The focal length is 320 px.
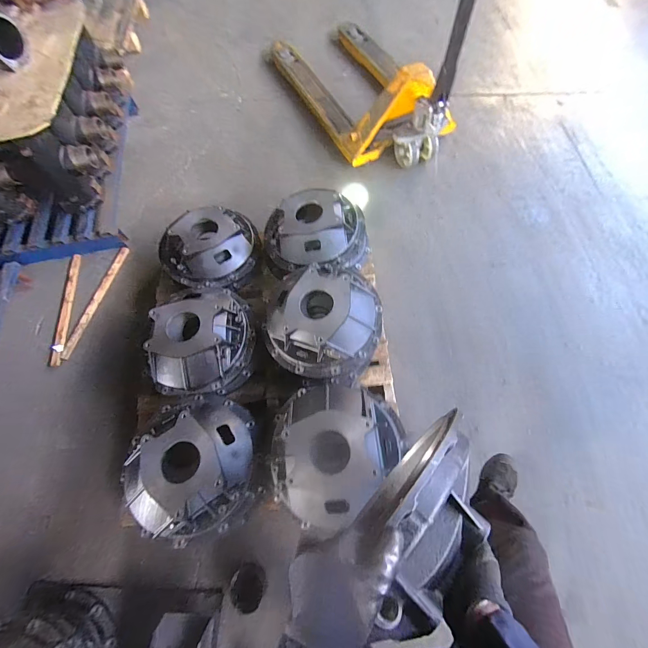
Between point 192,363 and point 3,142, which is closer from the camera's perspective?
point 192,363

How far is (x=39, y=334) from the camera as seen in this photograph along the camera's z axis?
62.82 inches

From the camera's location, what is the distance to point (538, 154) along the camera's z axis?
77.34 inches

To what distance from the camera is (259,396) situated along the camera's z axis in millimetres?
1305

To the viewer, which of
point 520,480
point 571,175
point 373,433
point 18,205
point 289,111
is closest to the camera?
point 373,433

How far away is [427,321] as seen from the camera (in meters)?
1.496

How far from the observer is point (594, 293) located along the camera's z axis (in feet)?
5.079

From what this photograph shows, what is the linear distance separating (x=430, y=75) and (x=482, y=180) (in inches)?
24.35

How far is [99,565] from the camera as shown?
3.817 feet

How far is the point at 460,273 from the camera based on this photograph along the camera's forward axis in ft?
5.118

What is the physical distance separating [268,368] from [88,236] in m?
1.285

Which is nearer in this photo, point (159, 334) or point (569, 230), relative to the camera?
point (159, 334)

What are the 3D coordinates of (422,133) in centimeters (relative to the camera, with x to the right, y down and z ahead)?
(53.6, -103.6, 175.4)

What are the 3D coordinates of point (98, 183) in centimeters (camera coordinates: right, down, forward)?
(-120.5, -75.0, 173.0)

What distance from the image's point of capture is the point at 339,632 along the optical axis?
30.7 cm

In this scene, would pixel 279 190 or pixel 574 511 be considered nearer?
pixel 574 511

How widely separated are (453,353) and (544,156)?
1.471 meters

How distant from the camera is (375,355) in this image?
1298mm

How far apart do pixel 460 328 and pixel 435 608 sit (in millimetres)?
1202

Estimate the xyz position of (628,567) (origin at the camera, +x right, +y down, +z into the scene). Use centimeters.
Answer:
(104.3, 83.5, 110.8)

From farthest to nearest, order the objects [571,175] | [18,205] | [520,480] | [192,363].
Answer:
[571,175]
[18,205]
[520,480]
[192,363]

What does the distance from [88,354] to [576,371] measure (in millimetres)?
2214

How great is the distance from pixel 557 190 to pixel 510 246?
0.536m
